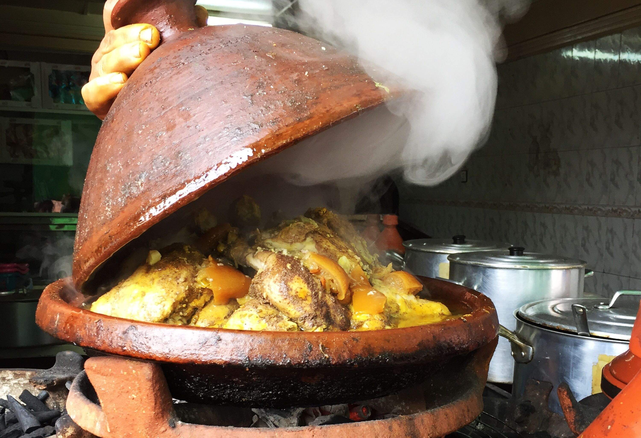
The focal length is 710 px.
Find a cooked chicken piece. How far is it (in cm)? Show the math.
Pixel: (159, 289)
Opposite edges: (92, 311), (202, 261)
Apparent span = sqrt((202 - 92)^2 + (311 - 261)^2) = 121 px
Real span ≈ 13.3 cm
Distance from the camera = focal length * real span / apparent span = 710 * 13.3 / 121 = 78.0 cm
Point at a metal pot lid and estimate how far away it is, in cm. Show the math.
Pixel: (516, 259)
Opposite edges: (449, 256), (586, 263)
Apparent span = sqrt((586 - 449)^2 + (263 - 256)^2) = 137 px
Real span ≈ 25.2 cm
Distance from the camera = focal length * real span / apparent span = 710 * 25.2 / 137 = 130.6 cm
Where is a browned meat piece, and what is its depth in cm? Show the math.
Pixel: (308, 240)
Opposite edges: (261, 233), (368, 266)
Apparent span = sqrt((368 - 261)^2 + (266 - 233)^2) = 112 px
Real span ≈ 14.2 cm
Distance from the camera = focal length * real span / apparent span = 710 * 14.2 / 112 = 90.0 cm
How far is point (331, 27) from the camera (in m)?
0.920
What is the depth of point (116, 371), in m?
0.676
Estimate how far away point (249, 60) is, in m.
0.751
